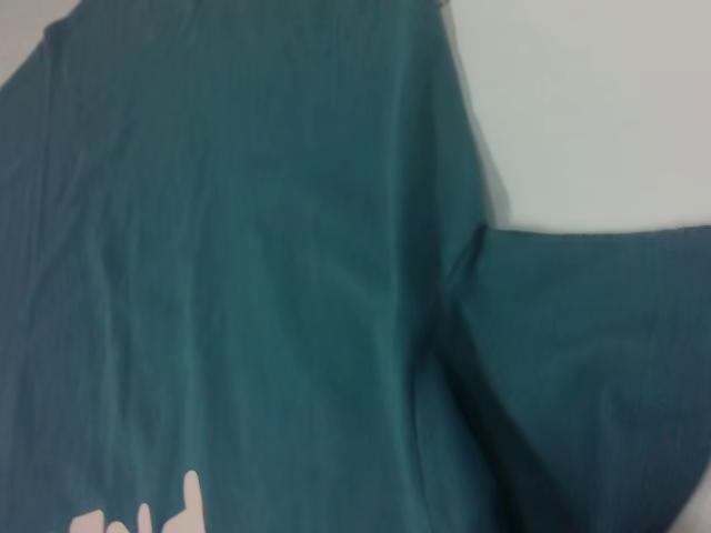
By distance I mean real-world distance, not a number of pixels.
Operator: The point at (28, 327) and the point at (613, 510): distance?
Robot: about 40.4 cm
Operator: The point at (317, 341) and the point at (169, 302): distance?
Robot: about 11.7 cm
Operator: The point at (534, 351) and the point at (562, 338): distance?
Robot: about 1.0 cm
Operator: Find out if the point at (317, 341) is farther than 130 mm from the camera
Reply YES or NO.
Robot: YES
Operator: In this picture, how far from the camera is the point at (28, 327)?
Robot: about 46.4 cm
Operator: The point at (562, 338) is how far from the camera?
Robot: about 22.2 cm
